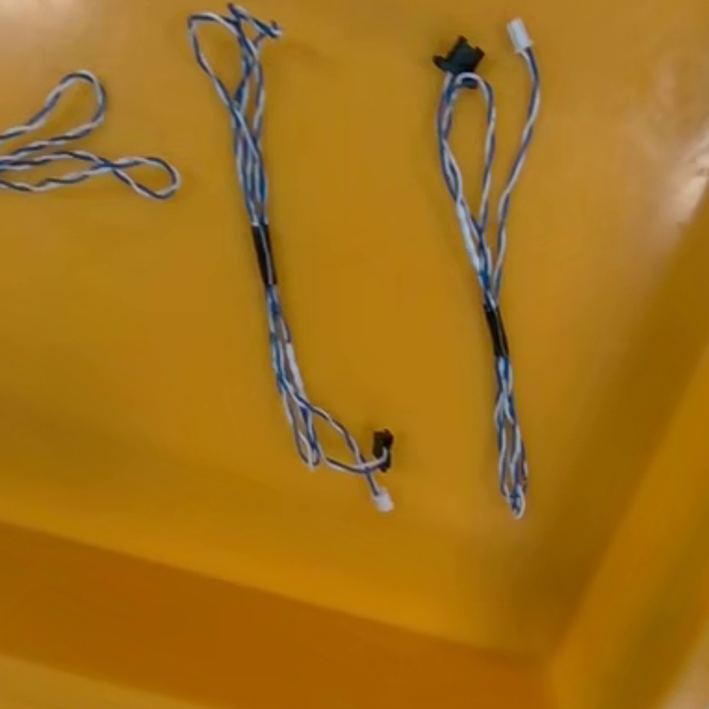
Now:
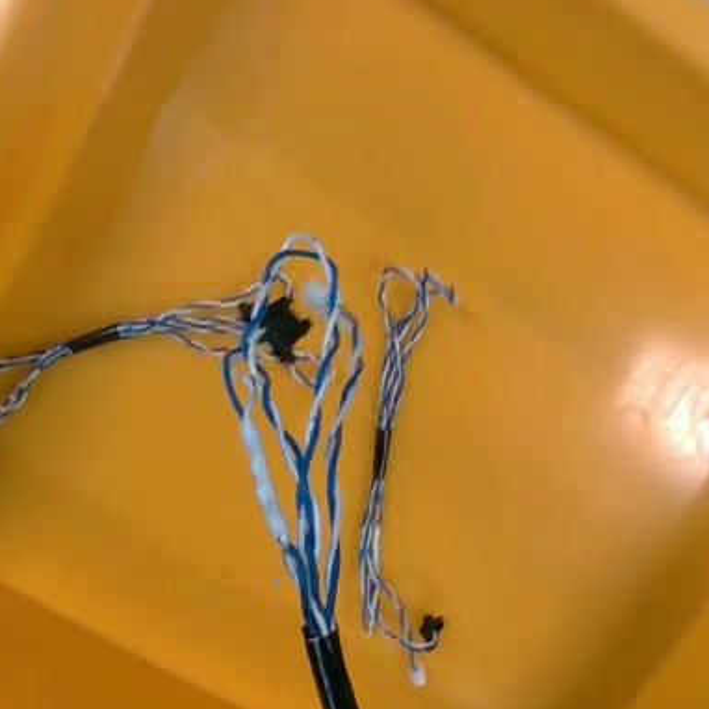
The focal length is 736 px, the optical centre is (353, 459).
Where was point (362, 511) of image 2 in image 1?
[267, 332]
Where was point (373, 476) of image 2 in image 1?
[265, 287]
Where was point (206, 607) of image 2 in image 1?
[137, 479]
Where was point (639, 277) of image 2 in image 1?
out of view
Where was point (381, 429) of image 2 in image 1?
[255, 228]
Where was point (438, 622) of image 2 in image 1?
[387, 437]
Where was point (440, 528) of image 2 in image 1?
[360, 329]
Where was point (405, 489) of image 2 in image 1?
[306, 293]
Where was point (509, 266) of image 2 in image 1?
out of view
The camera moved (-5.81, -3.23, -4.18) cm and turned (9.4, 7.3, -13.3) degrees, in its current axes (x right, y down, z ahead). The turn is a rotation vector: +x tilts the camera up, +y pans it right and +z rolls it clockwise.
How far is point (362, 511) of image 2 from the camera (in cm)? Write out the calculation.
Match in image 1: (267, 332)
Lens distortion: small
Corrected for the turn = (267, 332) rotated by (-9.4, -7.3, 13.3) degrees = (191, 424)
Shift in x = 191 - 362 = -171 px
Pixels from centre = 191 - 353 = -162 px
Depth = (focal length · move right - pixels from centre · move ahead) / shift = (736 · (-5.81) - (-162) · (-4.18)) / (-171) = (-4276.16 - 677.16) / (-171) = -4953.32 / (-171) = 29.0 cm
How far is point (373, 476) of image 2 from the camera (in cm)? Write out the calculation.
Match in image 1: (265, 287)
Lens distortion: small
Corrected for the turn = (265, 287) rotated by (-9.4, -7.3, 13.3) degrees = (200, 381)
Shift in x = 200 - 373 = -173 px
Pixels from centre = 200 - 353 = -153 px
Depth = (focal length · move right - pixels from centre · move ahead) / shift = (736 · (-5.81) - (-153) · (-4.18)) / (-173) = (-4276.16 - 639.54) / (-173) = -4915.7 / (-173) = 28.4 cm
